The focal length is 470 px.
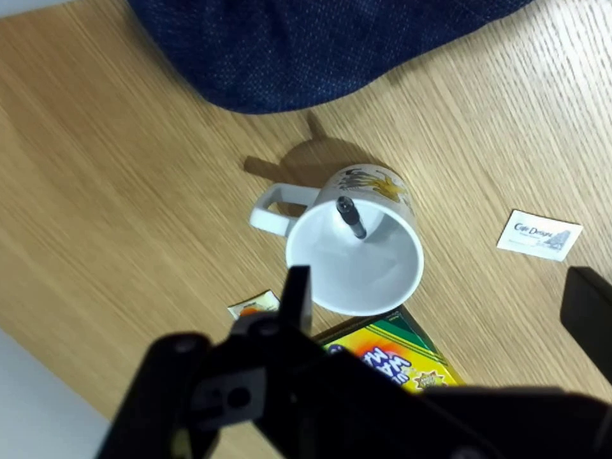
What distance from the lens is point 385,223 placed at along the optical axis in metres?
0.39

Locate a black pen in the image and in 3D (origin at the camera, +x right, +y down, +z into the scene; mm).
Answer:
(350, 216), at (30, -8, 304)

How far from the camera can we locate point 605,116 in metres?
0.32

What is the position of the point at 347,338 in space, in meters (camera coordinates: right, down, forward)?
(0.041, 0.106, 0.454)

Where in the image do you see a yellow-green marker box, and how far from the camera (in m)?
[394,354], 0.452 m

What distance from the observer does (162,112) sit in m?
0.40

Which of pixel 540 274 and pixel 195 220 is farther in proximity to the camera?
pixel 195 220

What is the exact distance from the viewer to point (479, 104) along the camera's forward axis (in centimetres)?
33.6

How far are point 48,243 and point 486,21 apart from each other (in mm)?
453

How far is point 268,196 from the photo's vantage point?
0.35 meters

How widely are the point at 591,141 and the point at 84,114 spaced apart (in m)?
0.41

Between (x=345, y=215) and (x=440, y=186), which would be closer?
(x=345, y=215)

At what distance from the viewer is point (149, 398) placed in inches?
3.70

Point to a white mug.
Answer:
[353,268]

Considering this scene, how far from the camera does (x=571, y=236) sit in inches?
14.47

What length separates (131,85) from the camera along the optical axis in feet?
1.29

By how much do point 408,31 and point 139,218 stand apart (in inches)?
11.63

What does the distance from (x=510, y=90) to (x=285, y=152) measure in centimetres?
18.0

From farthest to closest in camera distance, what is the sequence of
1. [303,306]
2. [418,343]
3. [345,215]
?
[418,343] → [345,215] → [303,306]

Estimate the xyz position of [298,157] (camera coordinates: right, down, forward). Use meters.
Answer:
(-0.006, -0.060, 0.389)
